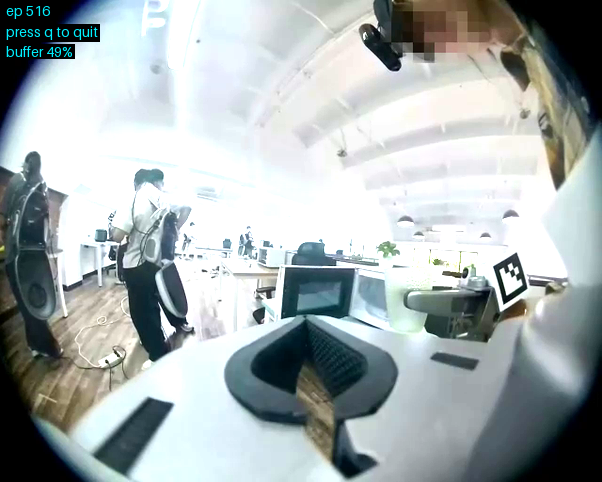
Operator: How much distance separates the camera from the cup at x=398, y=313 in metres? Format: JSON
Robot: {"answer_m": 0.16}
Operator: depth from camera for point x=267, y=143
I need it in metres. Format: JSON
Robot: {"answer_m": 2.58}
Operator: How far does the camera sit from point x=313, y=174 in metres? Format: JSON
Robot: {"answer_m": 3.39}
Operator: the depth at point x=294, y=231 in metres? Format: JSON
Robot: {"answer_m": 5.65}
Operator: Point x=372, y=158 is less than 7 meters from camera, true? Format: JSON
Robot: {"answer": true}
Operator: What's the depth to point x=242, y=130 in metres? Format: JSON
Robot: {"answer_m": 2.22}
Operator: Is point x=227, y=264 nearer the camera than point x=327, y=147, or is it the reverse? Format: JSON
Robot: {"answer": "point x=227, y=264"}
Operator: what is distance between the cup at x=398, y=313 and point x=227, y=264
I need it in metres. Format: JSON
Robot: {"answer_m": 1.95}
